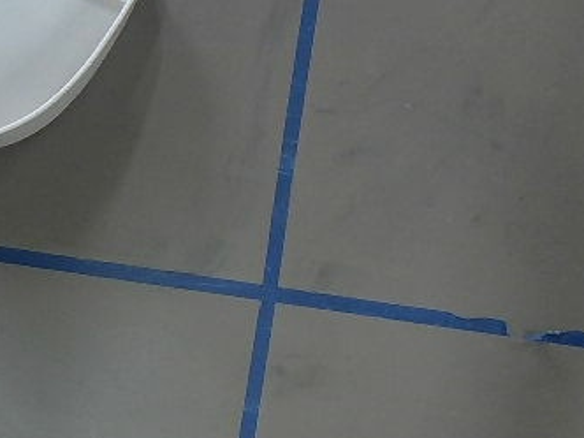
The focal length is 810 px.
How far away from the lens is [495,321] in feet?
1.70

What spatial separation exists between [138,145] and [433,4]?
0.21 m

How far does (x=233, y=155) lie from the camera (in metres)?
0.51

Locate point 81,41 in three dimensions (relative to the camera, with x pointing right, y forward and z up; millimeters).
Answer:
(-132, 510, 111)

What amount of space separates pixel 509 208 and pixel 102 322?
0.27m

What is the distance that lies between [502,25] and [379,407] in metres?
0.26

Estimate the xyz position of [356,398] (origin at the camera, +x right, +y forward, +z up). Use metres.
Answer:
(0.040, 0.509, -0.113)

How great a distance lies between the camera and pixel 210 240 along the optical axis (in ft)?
1.67

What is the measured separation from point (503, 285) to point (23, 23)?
0.34 m

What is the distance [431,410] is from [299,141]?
0.621 ft

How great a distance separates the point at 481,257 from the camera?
1.710ft

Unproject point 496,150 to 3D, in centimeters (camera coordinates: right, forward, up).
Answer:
(13.0, 52.6, 4.3)

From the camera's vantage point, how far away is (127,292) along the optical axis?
504 mm

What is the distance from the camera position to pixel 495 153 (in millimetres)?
526

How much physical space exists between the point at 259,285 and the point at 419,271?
10.2cm

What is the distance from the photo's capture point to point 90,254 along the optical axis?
19.84 inches

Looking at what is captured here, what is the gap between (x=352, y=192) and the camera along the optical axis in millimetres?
518

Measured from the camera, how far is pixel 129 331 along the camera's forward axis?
0.50 metres
